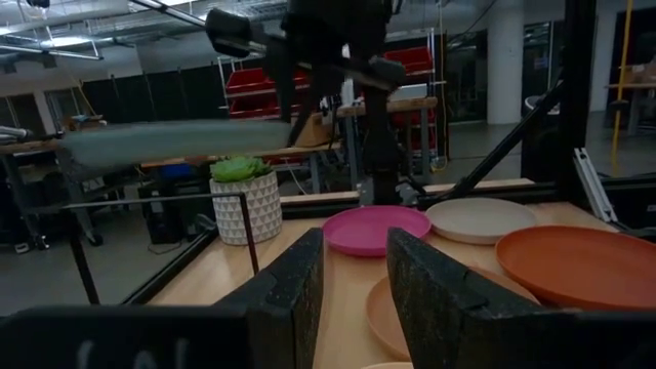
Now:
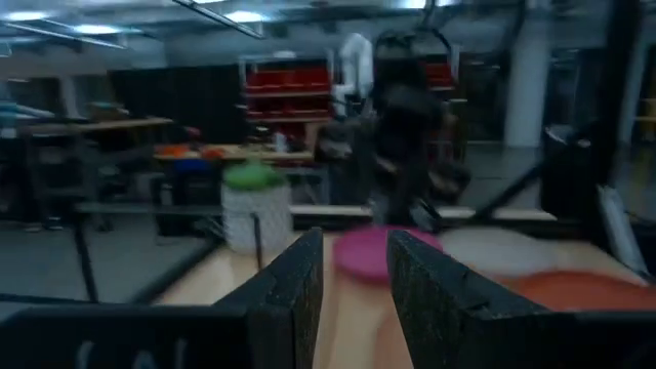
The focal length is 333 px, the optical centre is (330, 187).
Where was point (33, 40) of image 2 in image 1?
[1, 57]
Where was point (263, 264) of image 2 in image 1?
[256, 254]
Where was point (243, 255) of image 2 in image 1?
[235, 245]
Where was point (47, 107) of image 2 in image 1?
[23, 125]
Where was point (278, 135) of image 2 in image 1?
hidden
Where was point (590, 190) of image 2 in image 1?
[567, 154]
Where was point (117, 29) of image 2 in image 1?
[86, 39]
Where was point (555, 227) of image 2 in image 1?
[534, 191]
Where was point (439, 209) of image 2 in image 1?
[424, 185]
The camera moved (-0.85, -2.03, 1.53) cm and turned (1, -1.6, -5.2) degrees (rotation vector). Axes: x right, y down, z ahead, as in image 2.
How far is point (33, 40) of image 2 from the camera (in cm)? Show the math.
In image 1: (1, 57)
Lens distortion: small
With the camera's turn undone = (1, 57) rotated by (-1, 1.6, 5.2) degrees = (33, 39)
Parallax in y = 39 − 40 = -1 px, too small to triangulate
Depth by eye ≈ 406.0 cm
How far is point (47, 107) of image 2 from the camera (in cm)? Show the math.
In image 1: (23, 125)
Lens distortion: small
With the camera's turn undone = (23, 125) rotated by (-1, 1.6, 5.2) degrees = (47, 106)
Parallax in y = 106 − 107 = -1 px, too small to triangulate
Depth by eye ≈ 403.4 cm
